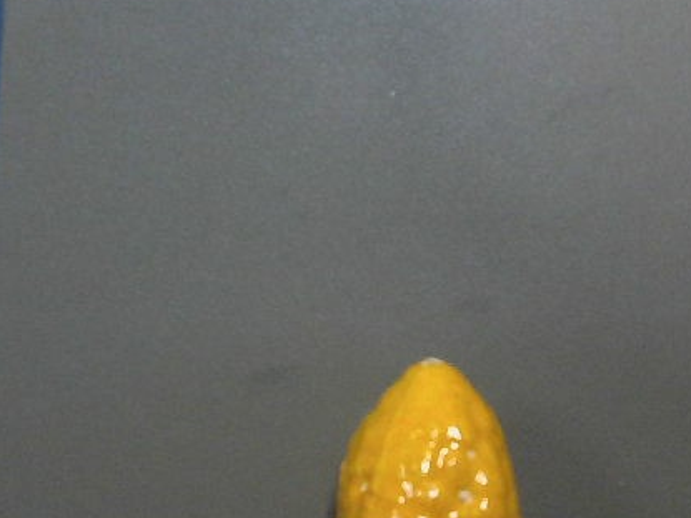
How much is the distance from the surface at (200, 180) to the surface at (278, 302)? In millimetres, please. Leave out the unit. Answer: 33
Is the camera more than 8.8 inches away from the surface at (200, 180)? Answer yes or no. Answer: no
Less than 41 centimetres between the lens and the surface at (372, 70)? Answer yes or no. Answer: yes
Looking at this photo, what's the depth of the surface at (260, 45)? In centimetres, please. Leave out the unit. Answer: 17.6
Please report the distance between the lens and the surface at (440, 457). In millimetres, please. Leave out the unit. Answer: 137
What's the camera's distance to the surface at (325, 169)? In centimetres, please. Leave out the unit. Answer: 17.5
